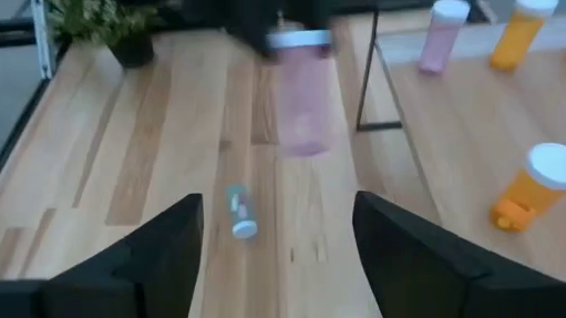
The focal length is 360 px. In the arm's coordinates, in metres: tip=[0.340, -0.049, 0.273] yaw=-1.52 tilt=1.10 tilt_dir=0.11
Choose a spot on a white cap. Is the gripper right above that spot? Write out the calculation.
White cap: pixel (557, 166)
Where the gripper would land: below the image
Gap right in the image ≈ 0.147 m
Gap up in the image ≈ 0.059 m
Image right, in the arm's axes = (cos(yaw), sin(yaw)) = (cos(-1.52), sin(-1.52)) = (0.051, -0.999)
Image up, in the arm's axes = (-sin(yaw), cos(yaw)) = (0.999, 0.051)
Move = gap right × image right + gap up × image up = 0.147 × (0.051, -0.999) + 0.059 × (0.999, 0.051) = (0.066, -0.144) m
Goal = tip + move = (0.340, -0.049) + (0.066, -0.144) = (0.406, -0.193) m
Distance to move = √(0.066² + (-0.144)²) = 0.158 m
Lined up (within 0.02 m)? 0.158 ≥ 0.02, so no
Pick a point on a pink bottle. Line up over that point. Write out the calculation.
Pink bottle: pixel (452, 8)
Where the gripper would land: below the image
Gap right in the image ≈ 0.149 m
Gap up in the image ≈ 0.216 m
Image right, in the arm's axes = (cos(yaw), sin(yaw)) = (cos(-1.52), sin(-1.52)) = (0.051, -0.999)
Image up, in the arm's axes = (-sin(yaw), cos(yaw)) = (0.999, 0.051)
Move = gap right × image right + gap up × image up = 0.149 × (0.051, -0.999) + 0.216 × (0.999, 0.051) = (0.223, -0.138) m
Goal = tip + move = (0.340, -0.049) + (0.223, -0.138) = (0.563, -0.187) m
Distance to move = √(0.223² + (-0.138)²) = 0.262 m
Lined up before moving (within 0.02 m)? 0.262 ≥ 0.02, so no
